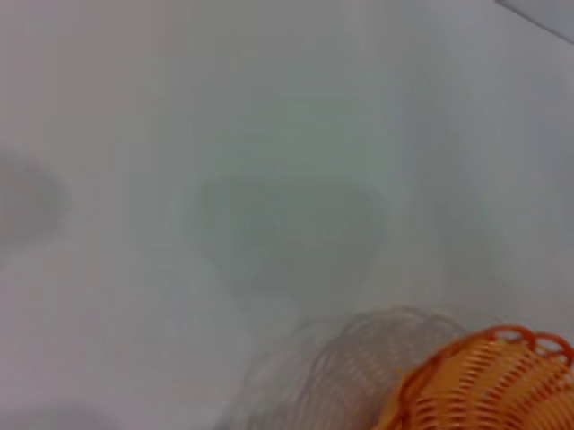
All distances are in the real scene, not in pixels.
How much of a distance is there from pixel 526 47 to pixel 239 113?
32.6cm

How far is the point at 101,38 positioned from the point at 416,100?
7.79 inches

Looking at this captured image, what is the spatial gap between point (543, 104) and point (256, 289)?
34.4 cm

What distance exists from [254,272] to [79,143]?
0.277 ft

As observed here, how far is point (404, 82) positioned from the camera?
0.336 metres

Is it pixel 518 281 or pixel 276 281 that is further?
pixel 518 281

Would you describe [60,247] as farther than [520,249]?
No

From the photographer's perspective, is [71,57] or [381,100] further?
[381,100]

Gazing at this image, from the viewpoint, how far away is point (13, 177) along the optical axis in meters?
0.180

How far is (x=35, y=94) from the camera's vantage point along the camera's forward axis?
192 mm

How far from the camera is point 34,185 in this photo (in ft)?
0.600

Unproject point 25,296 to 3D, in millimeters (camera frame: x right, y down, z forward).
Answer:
(-80, 25, 172)

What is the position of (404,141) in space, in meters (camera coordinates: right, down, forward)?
(0.072, -0.044, 0.319)

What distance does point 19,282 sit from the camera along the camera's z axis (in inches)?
6.77

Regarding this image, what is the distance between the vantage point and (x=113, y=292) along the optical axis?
189 millimetres

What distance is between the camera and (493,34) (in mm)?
432

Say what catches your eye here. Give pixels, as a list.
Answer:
- basket (489, 386)

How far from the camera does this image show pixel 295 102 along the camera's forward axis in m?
0.271
